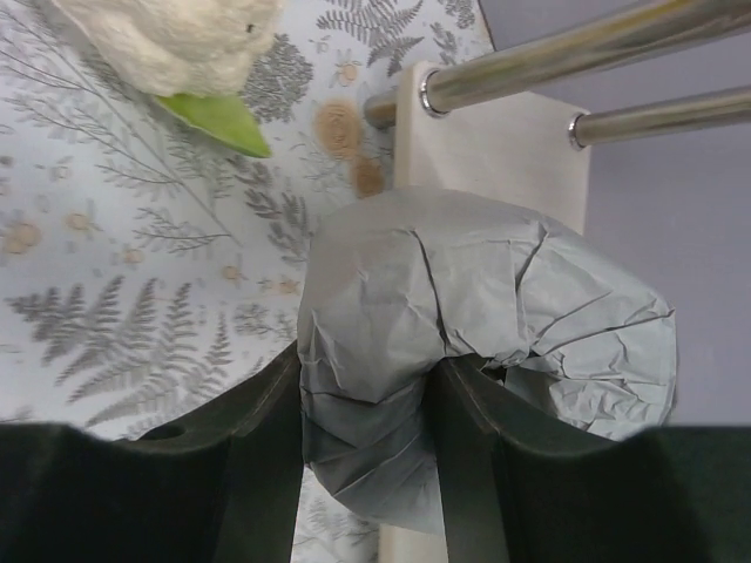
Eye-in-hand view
**Question:** how much distance between gripper fingers and the grey paper towel roll
Answer in centimetres. Leave out the unit.
**Answer:** 3.7

